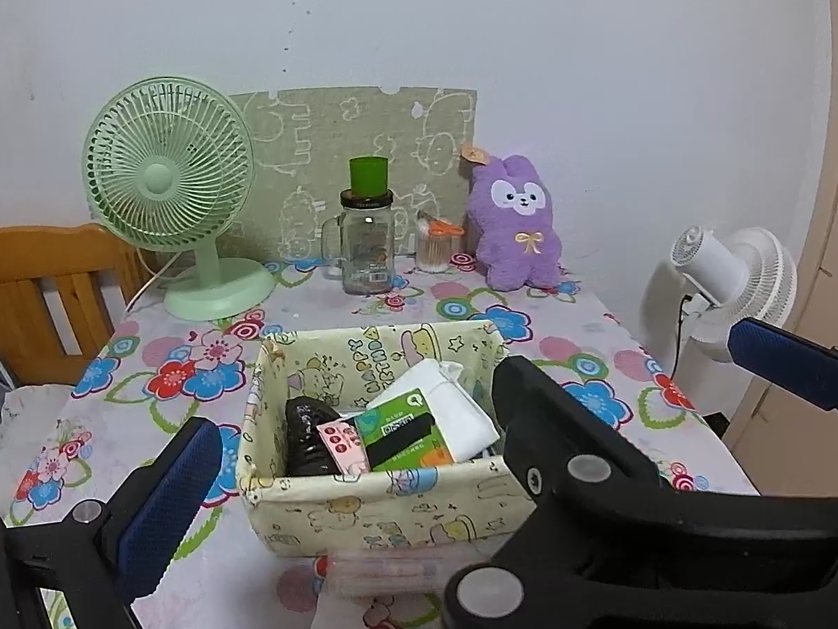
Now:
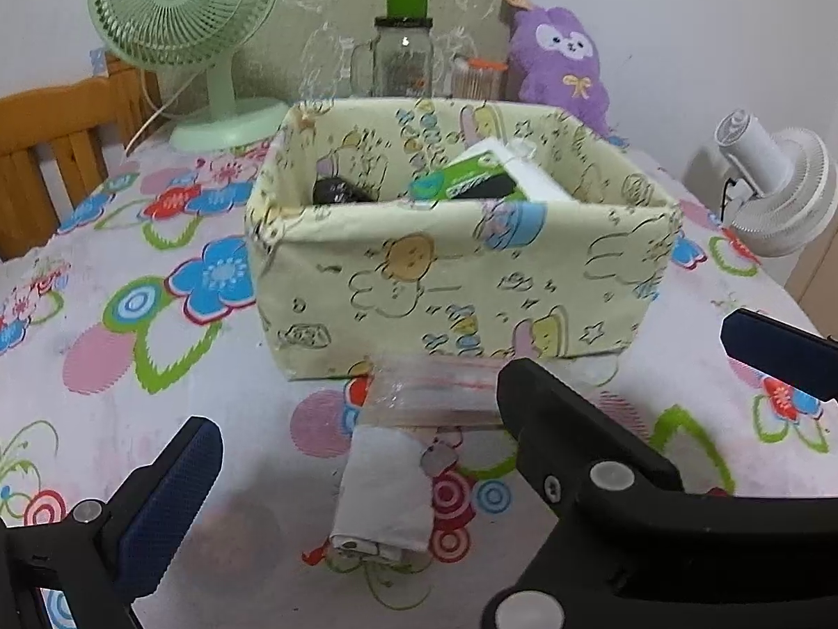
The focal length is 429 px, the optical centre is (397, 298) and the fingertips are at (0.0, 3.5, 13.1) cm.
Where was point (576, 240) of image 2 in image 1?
[466, 484]
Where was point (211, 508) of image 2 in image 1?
out of view
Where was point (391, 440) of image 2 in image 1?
[343, 605]
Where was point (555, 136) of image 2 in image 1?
[484, 346]
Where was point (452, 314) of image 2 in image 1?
[381, 526]
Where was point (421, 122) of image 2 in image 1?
[369, 347]
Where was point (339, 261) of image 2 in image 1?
[299, 507]
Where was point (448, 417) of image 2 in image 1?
[381, 592]
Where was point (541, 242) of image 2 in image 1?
[438, 488]
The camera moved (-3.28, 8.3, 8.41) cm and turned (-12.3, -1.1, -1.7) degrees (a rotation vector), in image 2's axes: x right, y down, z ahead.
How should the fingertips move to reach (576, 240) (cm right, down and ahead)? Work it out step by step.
Match in image 1: (466, 484)
Lens distortion: too large to triangulate
Depth by eye ≈ 16.8 cm
Right of the camera ≈ 7.5 cm
Down from the camera ≈ -2.4 cm
From the fingertips = (right, down, depth) - fingertips = (7.5, -2.4, 16.8) - (0.0, 3.5, 13.1) = (7.5, -5.9, 3.7) cm
Between the fingers? no
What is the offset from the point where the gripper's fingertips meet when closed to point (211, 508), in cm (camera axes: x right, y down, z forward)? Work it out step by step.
Match in image 1: out of view, so can't triangulate
Depth by eye ≈ 16.1 cm
Right of the camera ≈ -8.2 cm
Down from the camera ≈ 9.3 cm
From the fingertips = (right, down, depth) - fingertips = (-8.2, 9.3, 16.1) - (0.0, 3.5, 13.1) = (-8.2, 5.8, 3.0) cm
Between the fingers? no
